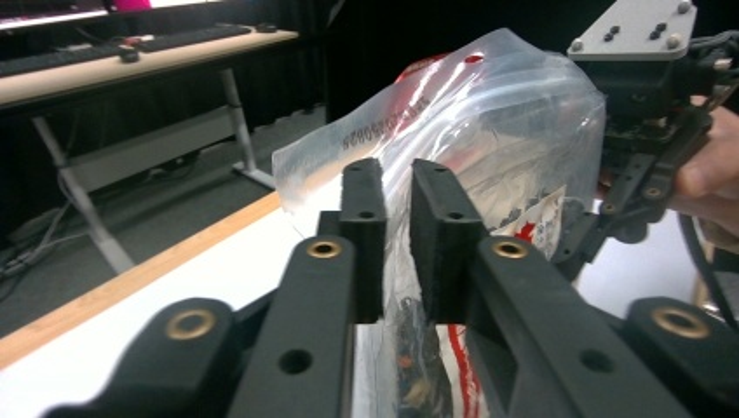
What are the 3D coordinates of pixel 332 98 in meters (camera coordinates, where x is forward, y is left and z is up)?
(1.573, 0.155, 0.462)

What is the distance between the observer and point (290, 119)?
9.041 feet

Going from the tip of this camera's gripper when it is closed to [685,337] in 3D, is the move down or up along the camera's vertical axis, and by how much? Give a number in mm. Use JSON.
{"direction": "down", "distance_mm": 23}

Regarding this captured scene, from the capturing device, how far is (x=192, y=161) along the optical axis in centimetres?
219.7

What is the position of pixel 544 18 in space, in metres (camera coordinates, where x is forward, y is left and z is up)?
(0.959, -0.448, 0.488)

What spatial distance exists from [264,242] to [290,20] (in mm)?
2122

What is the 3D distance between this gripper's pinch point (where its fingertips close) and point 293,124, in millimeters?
2687

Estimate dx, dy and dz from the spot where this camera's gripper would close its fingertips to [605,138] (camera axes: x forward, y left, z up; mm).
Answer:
(121, -139, 39)

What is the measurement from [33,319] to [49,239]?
0.49 m

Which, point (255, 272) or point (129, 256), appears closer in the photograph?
point (255, 272)

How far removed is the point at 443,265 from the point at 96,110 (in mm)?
2102

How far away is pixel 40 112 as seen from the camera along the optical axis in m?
1.00

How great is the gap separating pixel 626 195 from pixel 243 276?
1.332ft

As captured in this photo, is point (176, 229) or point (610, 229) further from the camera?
point (176, 229)

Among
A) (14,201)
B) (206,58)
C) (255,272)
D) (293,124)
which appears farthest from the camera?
(293,124)

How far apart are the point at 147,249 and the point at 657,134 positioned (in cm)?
177.8

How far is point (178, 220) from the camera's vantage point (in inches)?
69.41

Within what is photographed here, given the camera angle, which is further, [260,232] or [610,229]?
[260,232]

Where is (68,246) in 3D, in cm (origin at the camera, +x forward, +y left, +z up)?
(162.7, 130.3, -16.1)

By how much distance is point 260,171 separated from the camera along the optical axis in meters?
2.04

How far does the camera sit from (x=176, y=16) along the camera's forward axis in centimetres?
182.5

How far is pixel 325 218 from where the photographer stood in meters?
0.10

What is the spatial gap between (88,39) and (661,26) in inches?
80.77

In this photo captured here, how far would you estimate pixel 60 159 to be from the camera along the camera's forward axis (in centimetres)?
137.5

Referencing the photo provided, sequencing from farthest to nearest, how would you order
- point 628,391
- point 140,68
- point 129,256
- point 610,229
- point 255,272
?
point 129,256 → point 140,68 → point 255,272 → point 610,229 → point 628,391

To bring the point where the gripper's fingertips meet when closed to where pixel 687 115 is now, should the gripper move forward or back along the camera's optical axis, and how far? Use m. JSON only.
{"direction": "forward", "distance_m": 0.106}

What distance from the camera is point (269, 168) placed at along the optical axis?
2129 mm
